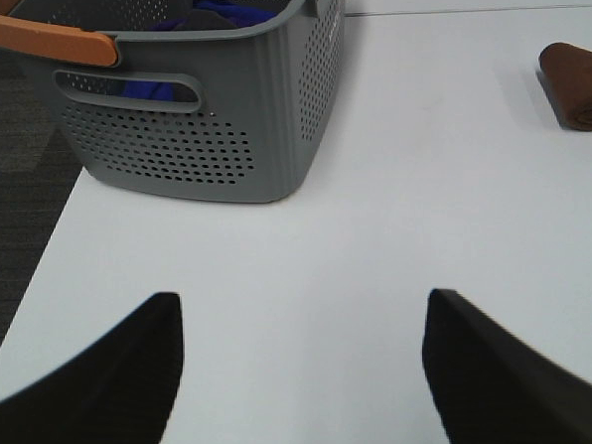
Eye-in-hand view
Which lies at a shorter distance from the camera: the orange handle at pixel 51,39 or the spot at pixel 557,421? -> the spot at pixel 557,421
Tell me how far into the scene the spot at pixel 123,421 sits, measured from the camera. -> ~8.7 centimeters
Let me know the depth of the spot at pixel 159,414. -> ~10.6 centimeters
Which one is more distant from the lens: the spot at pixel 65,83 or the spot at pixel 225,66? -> the spot at pixel 65,83
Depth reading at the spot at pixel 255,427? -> ~34.7 centimeters
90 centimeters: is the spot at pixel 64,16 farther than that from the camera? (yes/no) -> no
